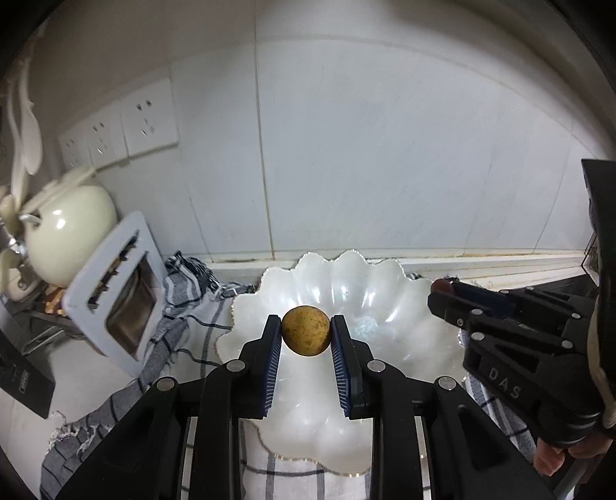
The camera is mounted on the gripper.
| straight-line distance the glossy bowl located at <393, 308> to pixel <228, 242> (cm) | 26.4 |
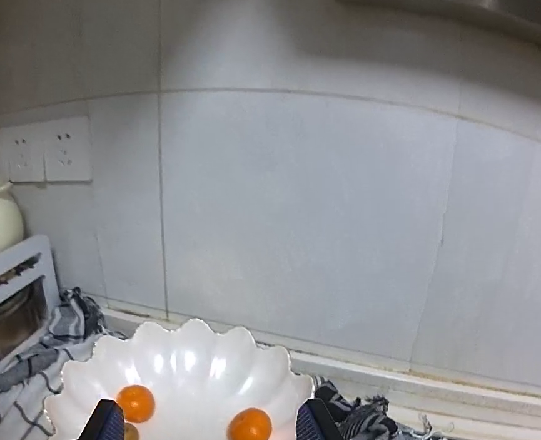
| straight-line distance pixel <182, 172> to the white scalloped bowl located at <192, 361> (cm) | 23.6 |
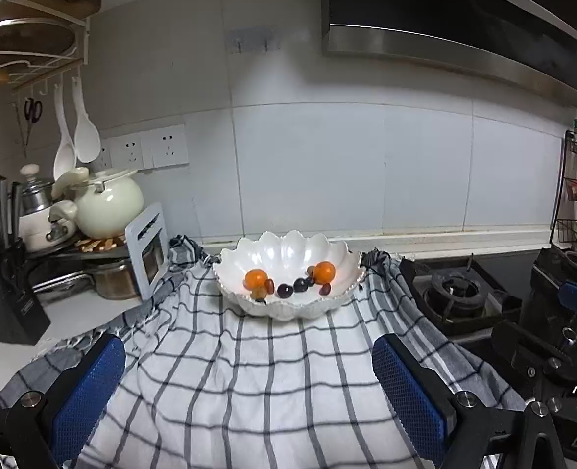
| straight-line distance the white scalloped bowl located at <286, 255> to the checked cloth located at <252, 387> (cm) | 34.9 |
